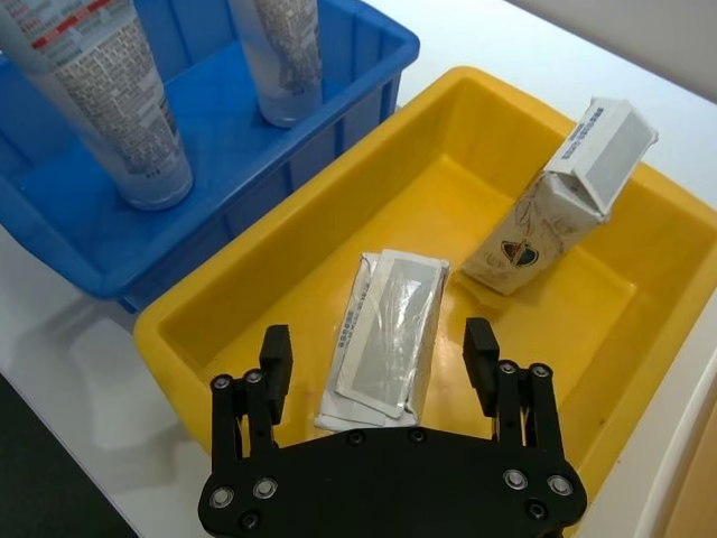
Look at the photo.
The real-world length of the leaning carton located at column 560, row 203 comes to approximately 11.3cm.
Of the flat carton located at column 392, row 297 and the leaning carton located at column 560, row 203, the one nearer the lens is the flat carton.
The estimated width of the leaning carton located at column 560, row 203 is 3.2cm.
